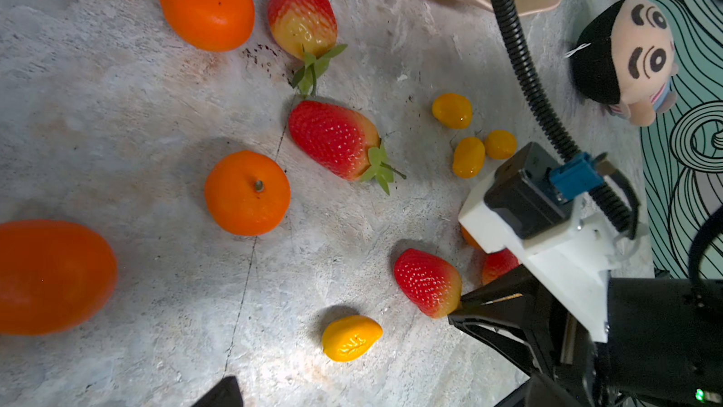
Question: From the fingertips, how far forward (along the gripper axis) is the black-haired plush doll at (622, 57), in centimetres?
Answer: Around 32.5 cm to go.

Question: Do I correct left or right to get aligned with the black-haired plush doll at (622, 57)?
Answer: Right, judging by the image.

